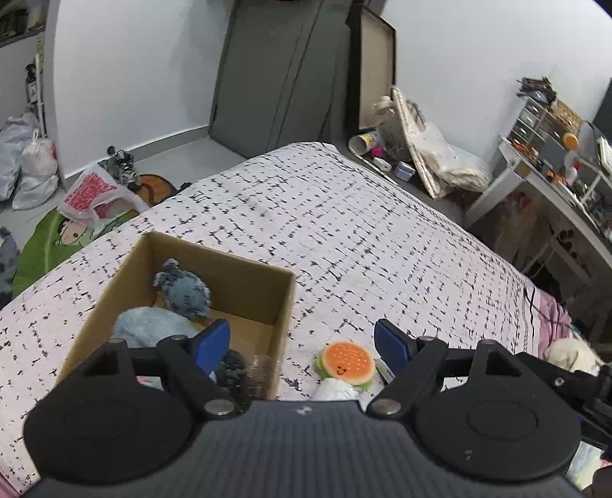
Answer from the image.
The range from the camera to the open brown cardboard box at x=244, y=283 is 0.268 m.
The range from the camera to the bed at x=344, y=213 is 0.503 m.
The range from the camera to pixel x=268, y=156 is 0.575 m.
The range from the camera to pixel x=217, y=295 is 0.286 m.
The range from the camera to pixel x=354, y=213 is 0.511 m.
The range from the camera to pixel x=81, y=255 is 0.289 m.
